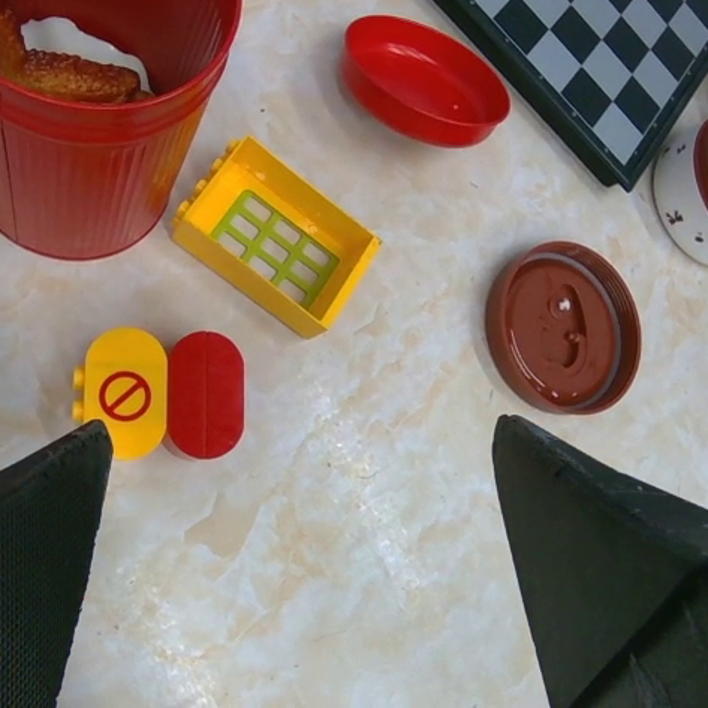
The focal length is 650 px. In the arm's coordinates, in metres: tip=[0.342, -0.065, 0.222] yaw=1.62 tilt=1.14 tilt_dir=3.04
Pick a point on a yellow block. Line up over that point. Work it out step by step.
Yellow block: at (120, 377)
Going straight down, the gripper lands at: (180, 476)
Error right in the picture ≈ -0.036 m
Error up in the picture ≈ 0.043 m
Picture right, in the arm's axes = (cos(yaw), sin(yaw)) = (cos(1.62), sin(1.62)) = (-0.049, 0.999)
Picture up, in the arm's axes = (-sin(yaw), cos(yaw)) = (-0.999, -0.049)
Move = error right * picture right + error up * picture up = -0.036 * (-0.049, 0.999) + 0.043 * (-0.999, -0.049) = (-0.041, -0.038) m
Goal = tip + move = (0.342, -0.065) + (-0.041, -0.038) = (0.301, -0.103) m
Length of the move = sqrt((-0.041)^2 + (-0.038)^2) = 0.056 m
Lined up before the move (within 0.02 m)? 0.056 >= 0.02, so no
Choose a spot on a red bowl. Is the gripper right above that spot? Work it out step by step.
Red bowl: at (419, 80)
Going straight down, the gripper lands at: (180, 476)
Error right in the picture ≈ 0.142 m
Error up in the picture ≈ 0.261 m
Picture right, in the arm's axes = (cos(yaw), sin(yaw)) = (cos(1.62), sin(1.62)) = (-0.049, 0.999)
Picture up, in the arm's axes = (-sin(yaw), cos(yaw)) = (-0.999, -0.049)
Move = error right * picture right + error up * picture up = 0.142 * (-0.049, 0.999) + 0.261 * (-0.999, -0.049) = (-0.268, 0.129) m
Goal = tip + move = (0.342, -0.065) + (-0.268, 0.129) = (0.074, 0.064) m
Length of the move = sqrt((-0.268)^2 + 0.129^2) = 0.297 m
Lined up (within 0.02 m)? 0.297 >= 0.02, so no
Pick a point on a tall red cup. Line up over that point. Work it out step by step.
Tall red cup: at (72, 165)
Going straight down, the gripper lands at: (180, 476)
Error right in the picture ≈ -0.061 m
Error up in the picture ≈ 0.102 m
Picture right, in the arm's axes = (cos(yaw), sin(yaw)) = (cos(1.62), sin(1.62)) = (-0.049, 0.999)
Picture up, in the arm's axes = (-sin(yaw), cos(yaw)) = (-0.999, -0.049)
Move = error right * picture right + error up * picture up = -0.061 * (-0.049, 0.999) + 0.102 * (-0.999, -0.049) = (-0.099, -0.066) m
Goal = tip + move = (0.342, -0.065) + (-0.099, -0.066) = (0.243, -0.131) m
Length of the move = sqrt((-0.099)^2 + (-0.066)^2) = 0.119 m
Lined up before the move (within 0.02 m)? 0.119 >= 0.02, so no
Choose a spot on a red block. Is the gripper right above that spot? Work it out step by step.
Red block: at (204, 362)
Going straight down, the gripper lands at: (180, 476)
Error right in the picture ≈ 0.004 m
Error up in the picture ≈ 0.054 m
Picture right, in the arm's axes = (cos(yaw), sin(yaw)) = (cos(1.62), sin(1.62)) = (-0.049, 0.999)
Picture up, in the arm's axes = (-sin(yaw), cos(yaw)) = (-0.999, -0.049)
Move = error right * picture right + error up * picture up = 0.004 * (-0.049, 0.999) + 0.054 * (-0.999, -0.049) = (-0.054, 0.001) m
Goal = tip + move = (0.342, -0.065) + (-0.054, 0.001) = (0.288, -0.064) m
Length of the move = sqrt((-0.054)^2 + 0.001^2) = 0.054 m
Lined up (within 0.02 m)? 0.054 >= 0.02, so no
